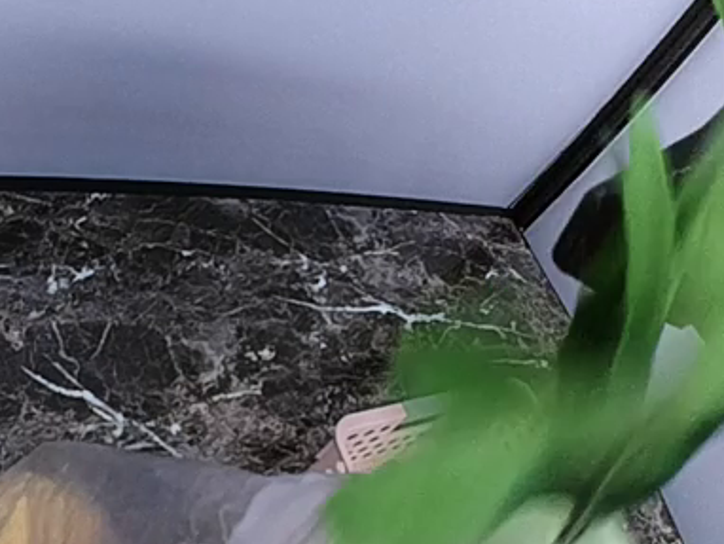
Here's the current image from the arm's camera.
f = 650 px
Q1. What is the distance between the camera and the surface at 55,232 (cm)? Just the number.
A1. 48

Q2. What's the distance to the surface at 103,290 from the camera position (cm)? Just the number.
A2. 47

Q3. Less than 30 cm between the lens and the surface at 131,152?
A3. No.

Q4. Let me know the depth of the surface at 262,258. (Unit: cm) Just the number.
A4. 58

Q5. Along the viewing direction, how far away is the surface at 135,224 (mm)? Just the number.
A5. 525

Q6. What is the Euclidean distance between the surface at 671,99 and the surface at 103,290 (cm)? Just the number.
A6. 72

